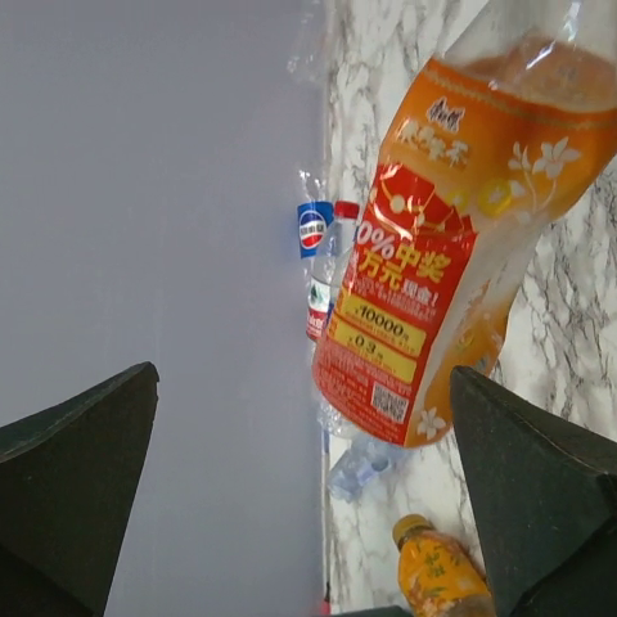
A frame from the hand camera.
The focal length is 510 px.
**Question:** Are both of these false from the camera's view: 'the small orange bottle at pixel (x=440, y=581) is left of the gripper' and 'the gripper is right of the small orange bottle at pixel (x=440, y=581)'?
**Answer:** Yes.

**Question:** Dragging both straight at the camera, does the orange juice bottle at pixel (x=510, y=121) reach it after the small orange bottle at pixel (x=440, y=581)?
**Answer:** No.

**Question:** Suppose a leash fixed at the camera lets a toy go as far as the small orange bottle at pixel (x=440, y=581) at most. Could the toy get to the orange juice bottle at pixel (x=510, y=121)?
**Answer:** Yes.

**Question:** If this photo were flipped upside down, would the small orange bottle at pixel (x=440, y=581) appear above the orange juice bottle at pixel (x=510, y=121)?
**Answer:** Yes.

